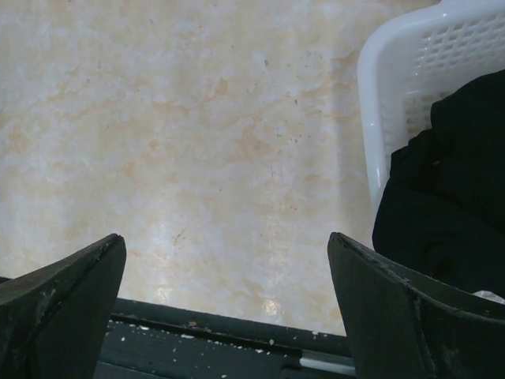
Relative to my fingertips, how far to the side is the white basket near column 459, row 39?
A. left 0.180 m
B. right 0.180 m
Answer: B
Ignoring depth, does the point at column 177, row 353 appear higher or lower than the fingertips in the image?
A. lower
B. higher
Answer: A
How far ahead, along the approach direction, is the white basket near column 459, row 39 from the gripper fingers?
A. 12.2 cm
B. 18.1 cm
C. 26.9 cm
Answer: B
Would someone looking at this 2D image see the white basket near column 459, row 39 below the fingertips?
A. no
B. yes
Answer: A
